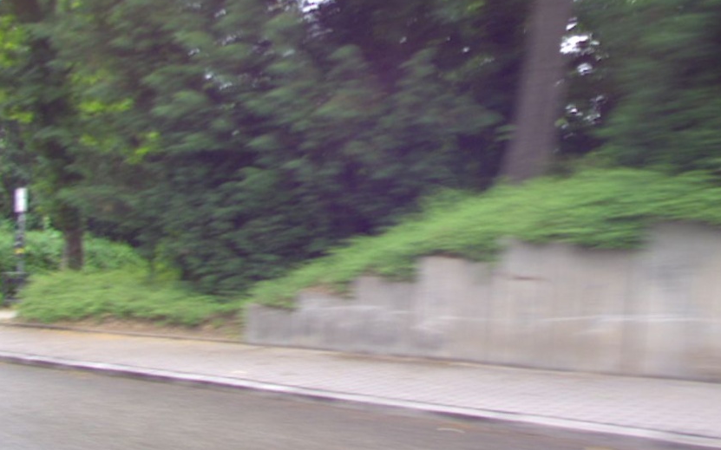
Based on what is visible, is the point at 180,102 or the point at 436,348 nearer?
the point at 436,348

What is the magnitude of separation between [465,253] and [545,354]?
1.44m

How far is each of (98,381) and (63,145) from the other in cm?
650

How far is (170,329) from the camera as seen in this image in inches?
531

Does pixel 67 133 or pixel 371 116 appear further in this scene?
pixel 67 133

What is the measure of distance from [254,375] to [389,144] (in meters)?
3.55

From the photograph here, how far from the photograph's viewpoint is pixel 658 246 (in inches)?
317

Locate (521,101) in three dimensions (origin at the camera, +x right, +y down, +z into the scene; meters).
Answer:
(2.04, -1.51, 10.86)

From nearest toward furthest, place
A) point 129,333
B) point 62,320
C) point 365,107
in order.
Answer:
point 365,107 → point 129,333 → point 62,320

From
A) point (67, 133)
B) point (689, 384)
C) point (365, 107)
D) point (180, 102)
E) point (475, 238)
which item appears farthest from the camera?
point (67, 133)

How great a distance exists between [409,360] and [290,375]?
152 centimetres

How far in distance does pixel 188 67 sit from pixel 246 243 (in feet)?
8.48

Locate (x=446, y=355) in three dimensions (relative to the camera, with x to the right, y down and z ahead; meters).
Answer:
(0.98, 1.43, 9.66)

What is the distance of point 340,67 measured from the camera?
37.2 ft

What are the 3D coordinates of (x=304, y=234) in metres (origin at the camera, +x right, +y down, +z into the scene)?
(-0.78, 0.13, 12.14)

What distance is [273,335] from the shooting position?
1154 cm

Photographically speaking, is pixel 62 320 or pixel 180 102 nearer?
pixel 180 102

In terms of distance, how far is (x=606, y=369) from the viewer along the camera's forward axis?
27.5 feet

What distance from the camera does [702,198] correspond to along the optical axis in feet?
25.5

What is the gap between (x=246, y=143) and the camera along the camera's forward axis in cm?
1272

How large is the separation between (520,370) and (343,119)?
3.96m

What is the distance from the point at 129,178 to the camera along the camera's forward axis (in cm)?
1526

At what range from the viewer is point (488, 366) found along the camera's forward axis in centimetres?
926
